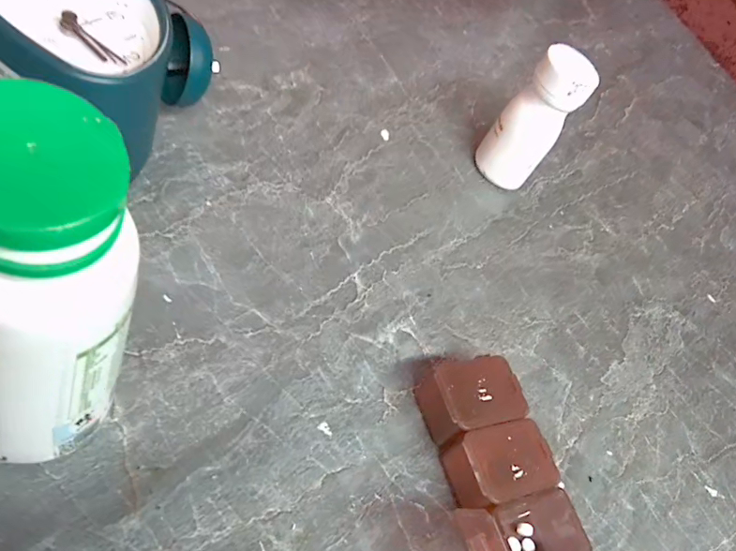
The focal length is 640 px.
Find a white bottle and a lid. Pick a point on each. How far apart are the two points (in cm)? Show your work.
White bottle: pixel (530, 126), depth ≈ 35.1 cm
Lid: pixel (23, 156), depth ≈ 13.1 cm
Offset across the image ≈ 18.2 cm
Depth offset = 35.1 - 13.1 = 22.0 cm
Distance = √(offset across the image² + depth offset²) = √(18.2² + 22.0²) = 28.6 cm
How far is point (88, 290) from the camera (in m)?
0.14
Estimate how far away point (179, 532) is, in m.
0.21
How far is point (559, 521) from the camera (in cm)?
24.7
